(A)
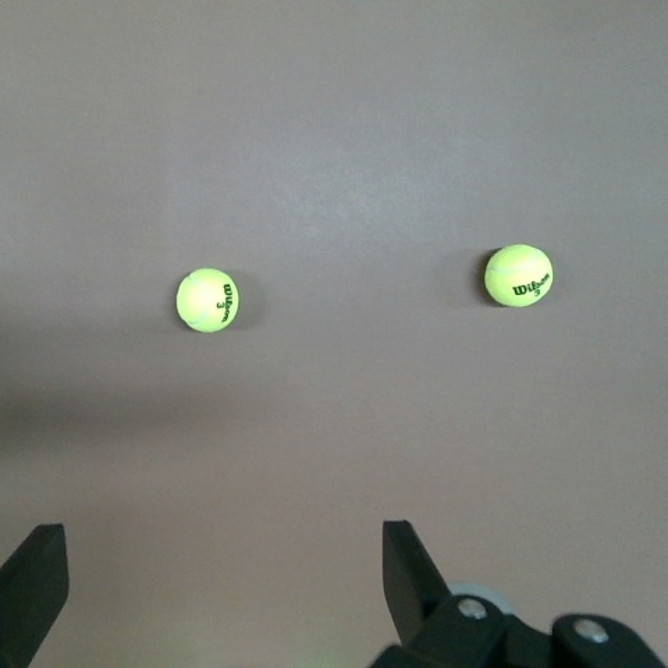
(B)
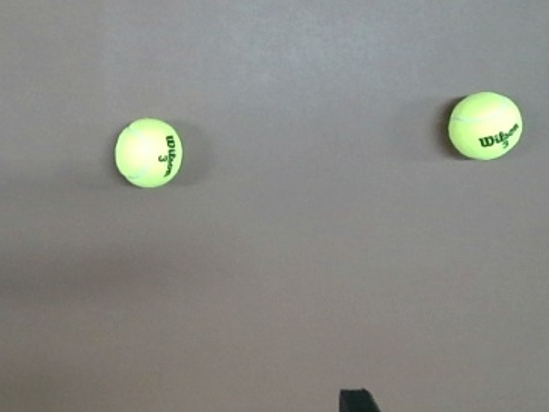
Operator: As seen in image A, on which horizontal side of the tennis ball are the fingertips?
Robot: right
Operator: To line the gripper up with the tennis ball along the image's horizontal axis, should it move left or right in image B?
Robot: left
